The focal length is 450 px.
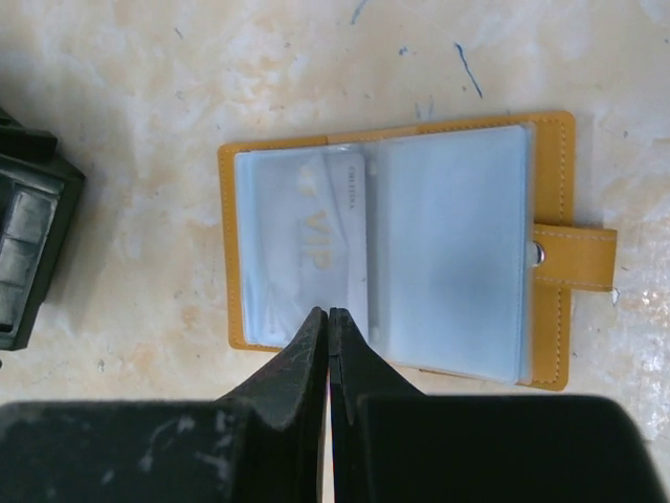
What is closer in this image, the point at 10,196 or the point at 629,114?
the point at 629,114

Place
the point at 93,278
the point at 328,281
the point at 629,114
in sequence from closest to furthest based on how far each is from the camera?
the point at 629,114 < the point at 328,281 < the point at 93,278

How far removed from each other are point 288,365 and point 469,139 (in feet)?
0.367

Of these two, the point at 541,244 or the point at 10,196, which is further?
the point at 10,196

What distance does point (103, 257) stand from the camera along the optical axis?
279 millimetres

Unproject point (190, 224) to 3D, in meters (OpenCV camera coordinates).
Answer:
(-0.079, -0.014, 0.248)

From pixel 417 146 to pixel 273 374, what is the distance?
0.388 ft

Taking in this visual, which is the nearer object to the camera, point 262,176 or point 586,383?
point 586,383

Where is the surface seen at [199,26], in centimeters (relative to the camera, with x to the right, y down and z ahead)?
(-6.9, -11.5, 23.2)

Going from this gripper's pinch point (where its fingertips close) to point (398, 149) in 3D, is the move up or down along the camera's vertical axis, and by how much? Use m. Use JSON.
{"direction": "up", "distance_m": 0.063}

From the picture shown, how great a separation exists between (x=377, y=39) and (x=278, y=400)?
0.555 feet

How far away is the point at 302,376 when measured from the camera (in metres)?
0.087

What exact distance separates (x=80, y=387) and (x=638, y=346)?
0.319 meters

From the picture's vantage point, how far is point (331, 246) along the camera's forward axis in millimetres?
203

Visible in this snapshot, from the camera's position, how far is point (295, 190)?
20.8 centimetres

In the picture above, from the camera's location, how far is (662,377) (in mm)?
164

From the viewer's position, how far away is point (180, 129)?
24.4cm

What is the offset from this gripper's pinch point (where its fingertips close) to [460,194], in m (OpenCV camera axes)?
(0.048, -0.043, 0.020)

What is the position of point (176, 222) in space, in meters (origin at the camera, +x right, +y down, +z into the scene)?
(-0.088, -0.016, 0.252)

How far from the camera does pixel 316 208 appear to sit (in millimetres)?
204

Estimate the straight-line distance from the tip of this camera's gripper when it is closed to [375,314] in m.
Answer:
0.052

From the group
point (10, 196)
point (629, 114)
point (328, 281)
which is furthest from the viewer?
point (10, 196)

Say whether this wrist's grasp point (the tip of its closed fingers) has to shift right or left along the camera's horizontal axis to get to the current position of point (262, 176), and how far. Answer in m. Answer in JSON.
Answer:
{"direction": "left", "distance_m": 0.033}

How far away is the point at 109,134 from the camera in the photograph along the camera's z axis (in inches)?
10.47

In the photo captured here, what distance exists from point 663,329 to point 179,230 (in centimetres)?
22.8

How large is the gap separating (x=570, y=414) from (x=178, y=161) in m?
0.245

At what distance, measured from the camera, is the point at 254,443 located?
3.3 cm
